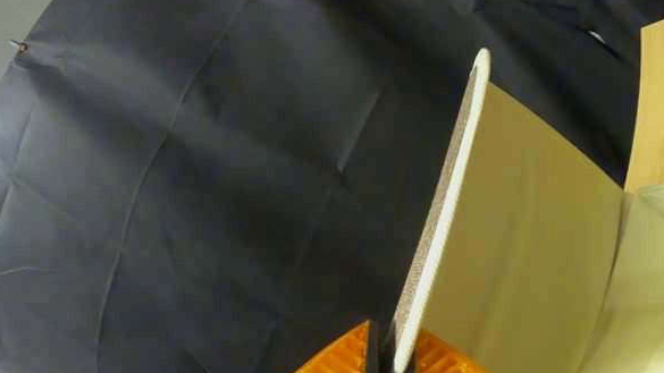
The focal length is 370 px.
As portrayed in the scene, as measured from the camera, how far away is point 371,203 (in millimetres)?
769

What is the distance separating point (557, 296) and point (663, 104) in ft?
1.440

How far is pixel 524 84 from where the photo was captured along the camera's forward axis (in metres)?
0.761

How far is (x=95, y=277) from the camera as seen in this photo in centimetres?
76.6

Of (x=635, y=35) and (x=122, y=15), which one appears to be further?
(x=122, y=15)

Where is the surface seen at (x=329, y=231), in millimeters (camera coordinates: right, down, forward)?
(-6, 108, 769)

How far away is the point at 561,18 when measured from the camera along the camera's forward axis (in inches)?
25.86

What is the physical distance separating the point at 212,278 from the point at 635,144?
851 millimetres

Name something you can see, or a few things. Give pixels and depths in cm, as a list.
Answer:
- cream fabric storage box (648, 284): 23.5 cm

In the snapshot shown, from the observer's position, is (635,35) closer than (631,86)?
Yes

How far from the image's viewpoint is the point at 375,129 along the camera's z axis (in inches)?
30.13

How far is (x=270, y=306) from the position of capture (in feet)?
2.525

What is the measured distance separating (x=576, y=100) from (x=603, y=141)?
0.538 feet

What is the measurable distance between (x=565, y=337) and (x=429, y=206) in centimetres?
57.2

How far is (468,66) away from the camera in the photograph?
0.760m

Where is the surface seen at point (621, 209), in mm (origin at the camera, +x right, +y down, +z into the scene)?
(232, 24, 236)

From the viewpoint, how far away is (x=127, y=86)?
75.9 cm
